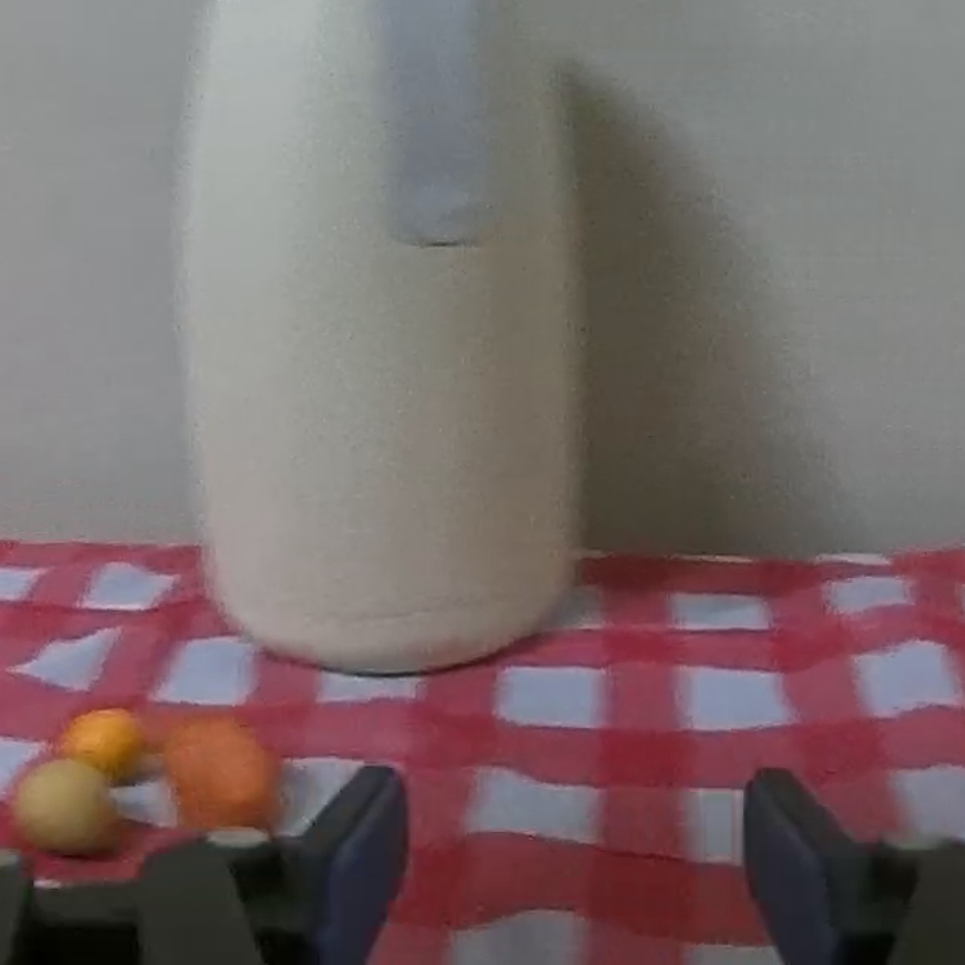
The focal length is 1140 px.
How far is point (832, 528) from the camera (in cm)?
48.3
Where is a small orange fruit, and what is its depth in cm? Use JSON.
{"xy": [101, 739], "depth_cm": 29.2}
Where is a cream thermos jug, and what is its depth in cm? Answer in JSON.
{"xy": [389, 341], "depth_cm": 31.9}
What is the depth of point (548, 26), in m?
0.416
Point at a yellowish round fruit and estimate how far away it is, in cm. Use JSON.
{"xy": [63, 808], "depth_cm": 25.9}
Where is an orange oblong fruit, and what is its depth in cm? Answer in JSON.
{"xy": [220, 765], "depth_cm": 27.6}
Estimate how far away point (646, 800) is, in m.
0.299
